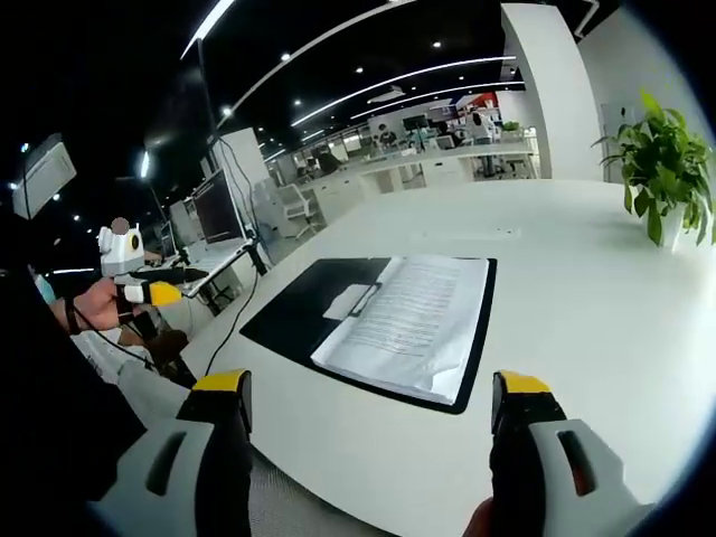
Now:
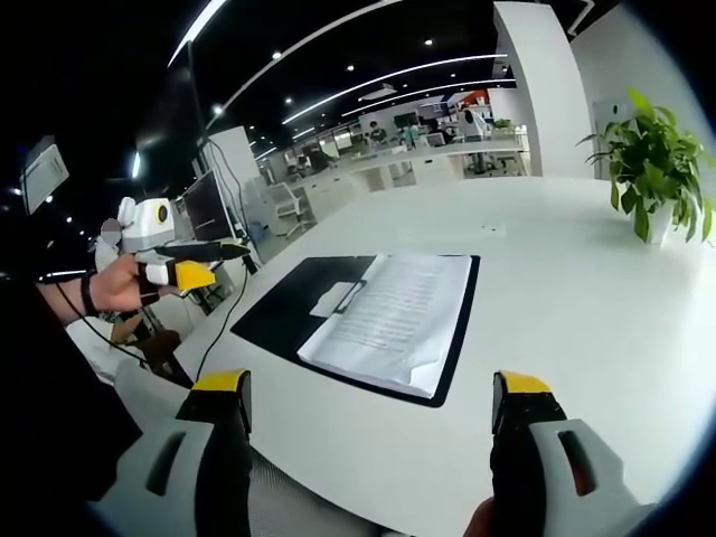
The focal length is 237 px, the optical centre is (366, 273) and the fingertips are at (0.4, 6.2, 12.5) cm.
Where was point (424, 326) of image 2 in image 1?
[444, 330]
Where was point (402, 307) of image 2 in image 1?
[420, 310]
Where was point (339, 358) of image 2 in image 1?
[356, 363]
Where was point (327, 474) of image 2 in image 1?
[338, 480]
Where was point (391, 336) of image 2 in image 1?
[409, 340]
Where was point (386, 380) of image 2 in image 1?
[406, 387]
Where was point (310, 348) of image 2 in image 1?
[324, 352]
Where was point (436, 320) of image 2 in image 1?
[456, 324]
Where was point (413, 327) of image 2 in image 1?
[432, 331]
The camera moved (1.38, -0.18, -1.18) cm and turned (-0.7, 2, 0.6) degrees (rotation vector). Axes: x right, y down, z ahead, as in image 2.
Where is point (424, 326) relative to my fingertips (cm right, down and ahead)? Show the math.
Same point in image 1: (444, 330)
Lens distortion: too large to triangulate
Depth by eye: about 32.1 cm
Right of the camera: about 8.1 cm
Down from the camera: about 7.4 cm
From the fingertips = (right, down, depth) - fingertips = (8.1, 7.4, 32.1) - (0.4, 6.2, 12.5) = (7.7, 1.2, 19.6) cm
Is that point where the fingertips would close? no
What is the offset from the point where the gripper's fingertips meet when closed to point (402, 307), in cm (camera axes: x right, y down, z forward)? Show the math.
Same point in image 1: (420, 310)
Lens distortion: small
Corrected for the turn = (420, 310) rotated by (0.7, -2, -0.6) degrees = (412, 306)
Parallax in x = 412 - 402 = 10 px
Pixels from centre = 412 - 366 = 46 px
Depth = (focal length * move right - pixels from centre * move ahead) / parallax = (237 * 1.38 - 46 * (-1.18)) / 10 = (327.06 - (-54.28)) / 10 = 381.34 / 10 = 38.1 cm
Right of the camera = (x - centre x) * depth / focal length = (402 - 366) * 38.1 / 237 = 5.8 cm
Down from the camera = (y - centre y) * depth / focal length = (307 - 273) * 38.1 / 237 = 5.5 cm
From the fingertips = (right, down, depth) - fingertips = (5.8, 5.5, 38.1) - (0.4, 6.2, 12.5) = (5.4, -0.7, 25.6) cm
Is that point where the fingertips would close? no
